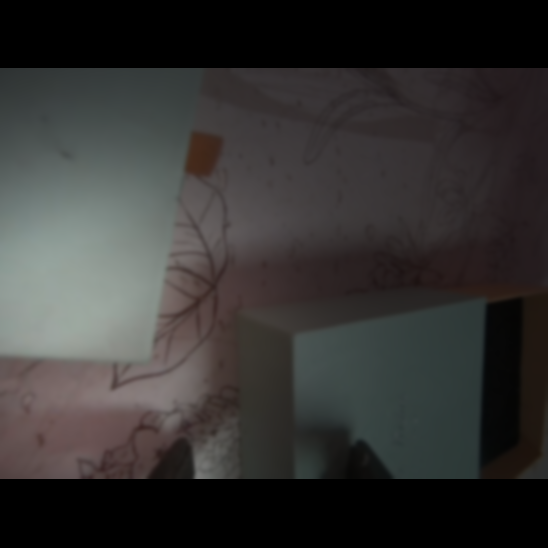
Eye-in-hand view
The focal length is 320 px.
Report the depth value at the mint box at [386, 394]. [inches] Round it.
4 inches
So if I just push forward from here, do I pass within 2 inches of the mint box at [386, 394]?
yes
